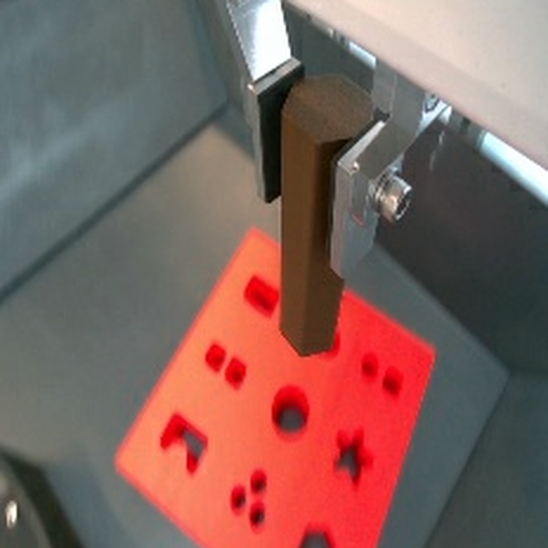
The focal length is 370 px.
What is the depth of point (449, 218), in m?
0.41
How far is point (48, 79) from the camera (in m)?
0.46
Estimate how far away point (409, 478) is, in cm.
38.3
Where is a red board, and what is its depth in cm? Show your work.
Location: (268, 457)
Edges: (173, 359), (390, 494)
Size in pixels = sqrt((390 - 173)**2 + (494 - 359)**2) = 256 px
Real size ~ 22.9 cm
Distance = focal length * real size / size in pixels = 370 * 22.9 / 256 = 33.1 cm
